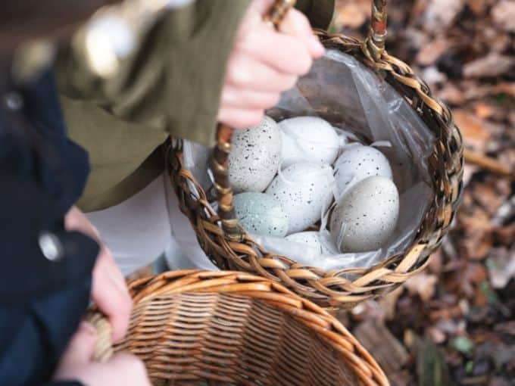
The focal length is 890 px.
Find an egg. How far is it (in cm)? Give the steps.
Position in the image: (366, 215)
Edges: (341, 250), (390, 179)
Span in pixels = sqrt((390 - 341)^2 + (250 - 179)^2) = 86 px
Physical span: about 6.4 cm
Depth = focal length * physical span / span in pixels = 890 * 6.4 / 86 = 66.2 cm
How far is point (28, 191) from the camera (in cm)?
44.3
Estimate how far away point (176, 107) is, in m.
0.488
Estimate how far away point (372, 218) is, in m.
0.660
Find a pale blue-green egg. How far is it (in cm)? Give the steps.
Position in the image: (261, 214)
Edges: (234, 197), (287, 230)
Span in pixels = sqrt((287 - 234)^2 + (230 - 197)^2) = 62 px
Physical span: about 4.6 cm
Depth = focal length * physical span / span in pixels = 890 * 4.6 / 62 = 66.0 cm
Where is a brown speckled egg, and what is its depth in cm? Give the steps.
Position in the image: (254, 157)
Edges: (238, 192), (269, 117)
Span in pixels = sqrt((269 - 238)^2 + (192 - 117)^2) = 81 px
Physical span: about 6.2 cm
Depth = focal length * physical span / span in pixels = 890 * 6.2 / 81 = 68.1 cm
